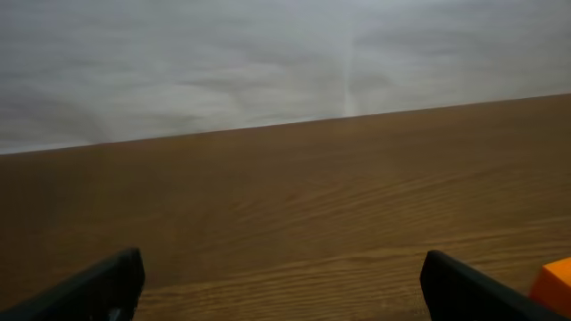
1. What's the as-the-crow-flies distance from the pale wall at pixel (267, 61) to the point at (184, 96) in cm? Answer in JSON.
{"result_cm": 18.4}
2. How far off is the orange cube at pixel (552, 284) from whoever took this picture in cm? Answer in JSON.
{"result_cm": 21.0}
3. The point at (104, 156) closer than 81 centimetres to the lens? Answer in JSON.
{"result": true}
